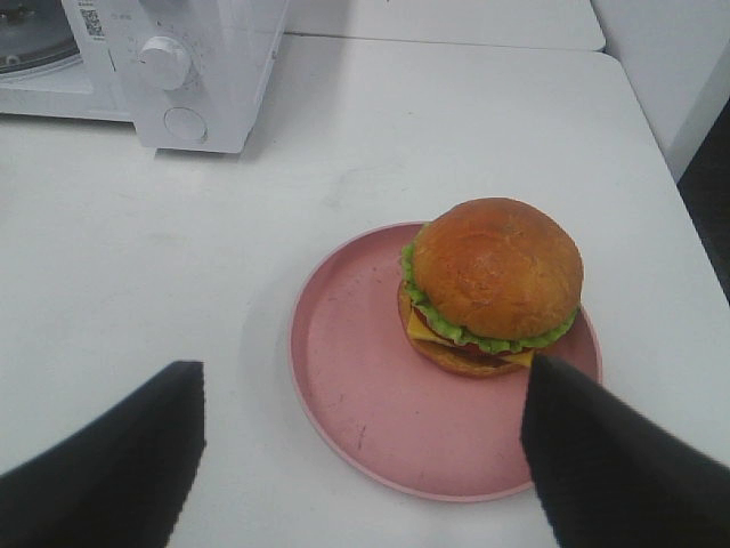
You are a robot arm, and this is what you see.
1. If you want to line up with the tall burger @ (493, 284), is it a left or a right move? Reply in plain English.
From what I can see, right.
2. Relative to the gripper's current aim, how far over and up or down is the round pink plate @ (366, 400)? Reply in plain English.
Slide 0.006 meters to the right and 0.154 meters down.
